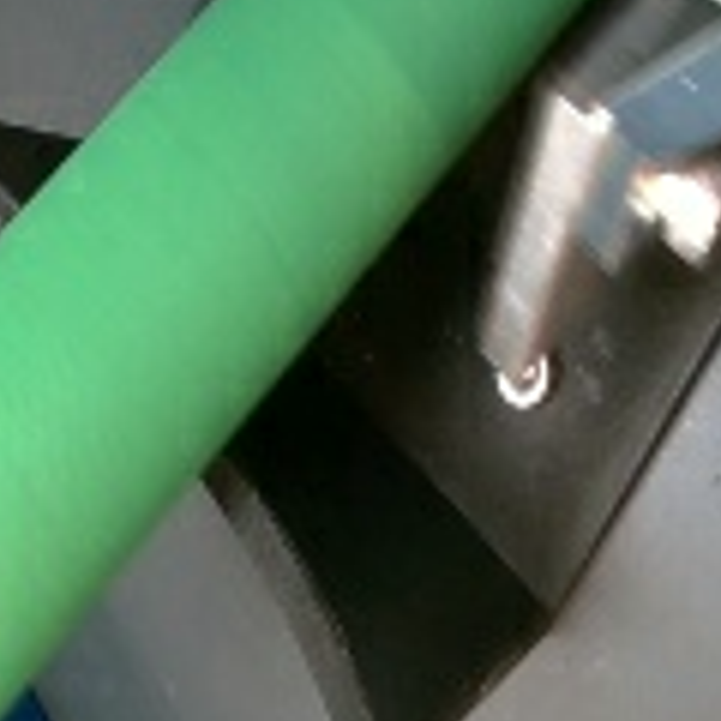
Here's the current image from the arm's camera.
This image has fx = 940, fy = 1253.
Find the real distance, not the image one, between pixel (711,309) and pixel (123,237). A rough figure will do.
4 inches
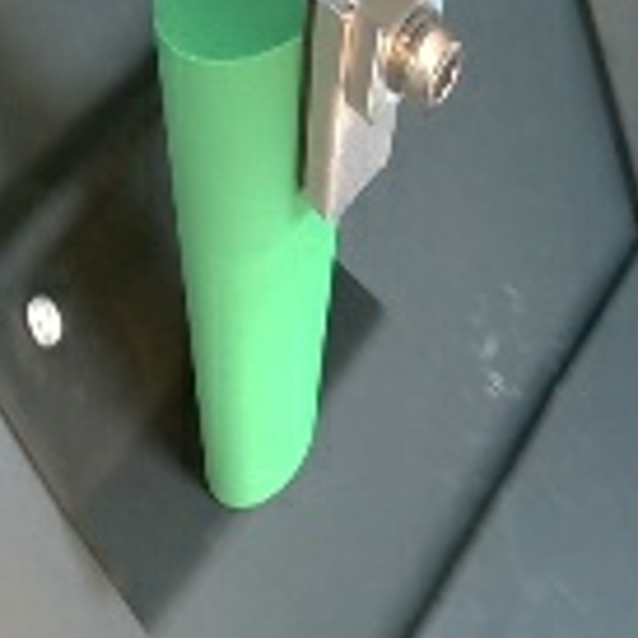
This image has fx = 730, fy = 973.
Find the real distance, not the image one, between pixel (281,62) and pixel (589,90). A rough figure will do.
13 inches
